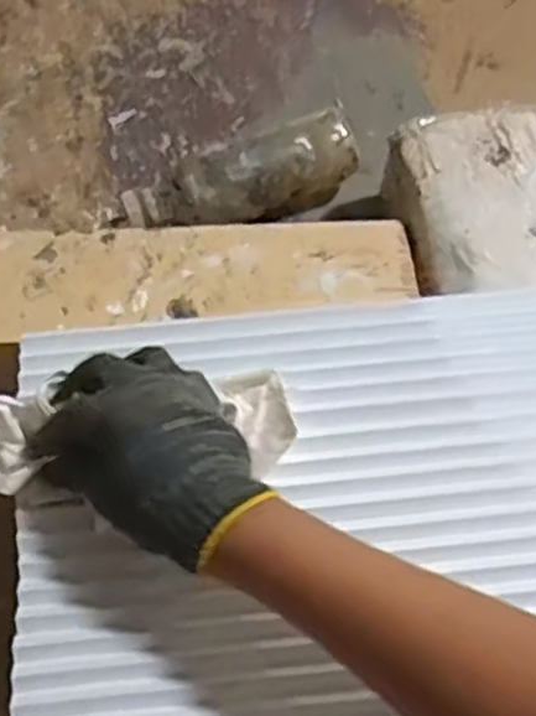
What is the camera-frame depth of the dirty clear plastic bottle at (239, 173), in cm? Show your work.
Opposite edges: (125, 221), (356, 143)
True span parallel to the image plane ≈ 21.4 cm
Span in the image = √((356 − 125)² + (221 − 143)²) = 244 px
Focal length ≈ 870 px
Depth = focal length × true span / span in the image = 870 × 21.4 / 244 = 76.3 cm
